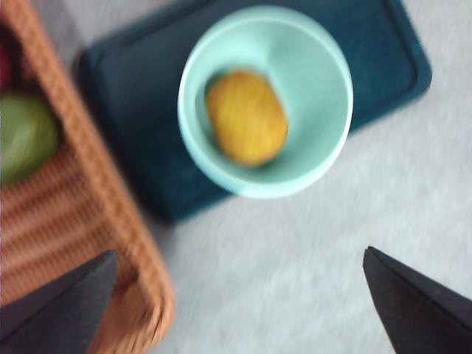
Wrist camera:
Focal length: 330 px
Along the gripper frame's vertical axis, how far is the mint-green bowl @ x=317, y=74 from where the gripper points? 55 millimetres up
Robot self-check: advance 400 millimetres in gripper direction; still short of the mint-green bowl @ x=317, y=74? No
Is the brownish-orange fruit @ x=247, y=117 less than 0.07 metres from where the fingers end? No
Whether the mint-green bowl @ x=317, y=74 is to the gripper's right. Yes
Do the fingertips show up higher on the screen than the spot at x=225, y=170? No
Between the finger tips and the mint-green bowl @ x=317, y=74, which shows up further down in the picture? The finger tips
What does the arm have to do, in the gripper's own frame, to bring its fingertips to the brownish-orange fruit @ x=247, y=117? 3 millimetres to the right; 27 millimetres up; 136 millimetres forward
